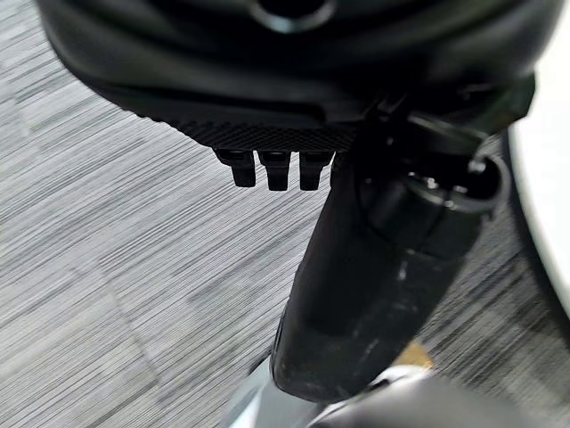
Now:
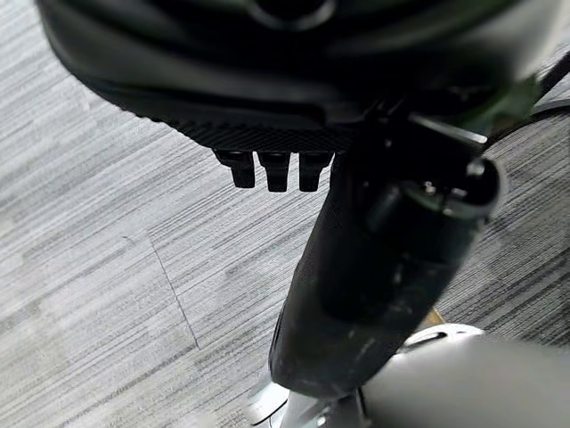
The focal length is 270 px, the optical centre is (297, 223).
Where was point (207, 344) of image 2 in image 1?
[171, 379]
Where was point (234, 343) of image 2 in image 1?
[200, 376]
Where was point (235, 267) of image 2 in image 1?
[197, 294]
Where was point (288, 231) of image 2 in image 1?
[252, 252]
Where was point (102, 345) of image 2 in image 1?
[51, 389]
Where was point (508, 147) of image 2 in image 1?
hidden
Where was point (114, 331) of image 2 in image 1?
[63, 374]
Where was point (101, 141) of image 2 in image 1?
[44, 166]
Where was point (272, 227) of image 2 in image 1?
[234, 249]
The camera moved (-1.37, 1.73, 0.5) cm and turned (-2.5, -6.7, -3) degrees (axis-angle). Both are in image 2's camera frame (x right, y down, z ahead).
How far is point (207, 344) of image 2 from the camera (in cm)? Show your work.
Same point in image 1: (171, 379)
Lens distortion: small
Without the rotation = (171, 379) rotated by (2.5, 6.7, 3) degrees = (203, 351)
Shift in y = 351 - 344 = 7 px, too small to triangulate
Depth by eye ~ 57.5 cm
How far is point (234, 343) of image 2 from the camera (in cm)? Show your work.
Same point in image 1: (200, 376)
Lens distortion: small
Without the rotation = (200, 376) rotated by (2.5, 6.7, 3) degrees = (229, 352)
Shift in y = 352 - 343 = 9 px, too small to triangulate
Depth by eye ~ 57.0 cm
